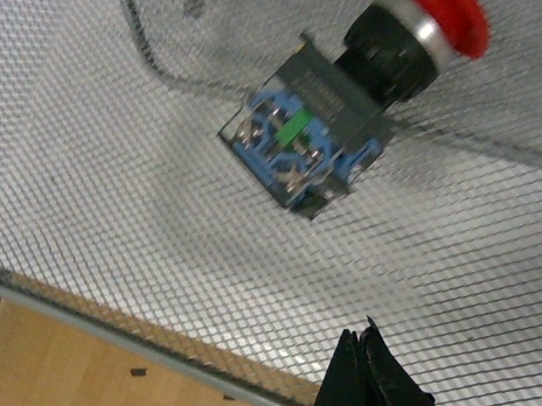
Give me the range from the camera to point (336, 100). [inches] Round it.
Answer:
I'd say 6 inches.
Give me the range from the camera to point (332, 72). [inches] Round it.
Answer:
I'd say 6 inches.
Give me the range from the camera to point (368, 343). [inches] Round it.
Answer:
I'd say 4 inches.
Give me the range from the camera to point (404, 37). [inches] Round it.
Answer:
I'd say 6 inches.
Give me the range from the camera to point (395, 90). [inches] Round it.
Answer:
I'd say 6 inches.
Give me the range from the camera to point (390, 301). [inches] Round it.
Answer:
I'd say 8 inches.
